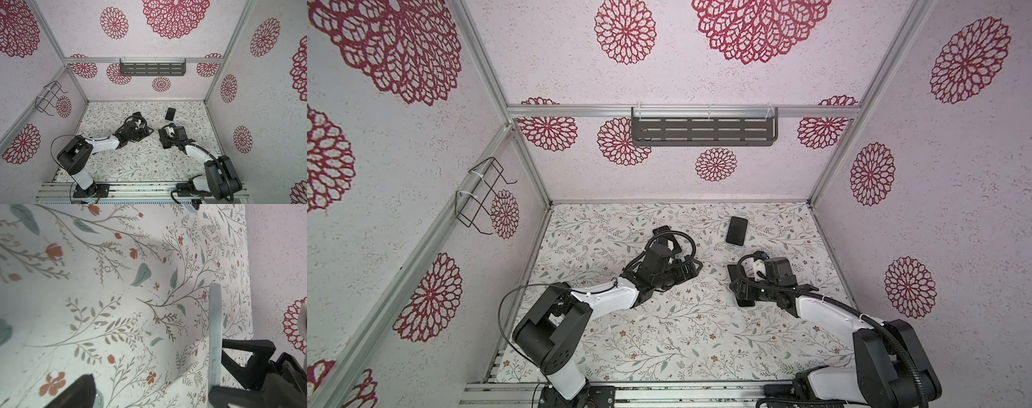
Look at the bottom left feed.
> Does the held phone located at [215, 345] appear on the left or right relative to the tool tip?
right
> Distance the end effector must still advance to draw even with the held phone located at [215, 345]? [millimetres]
53
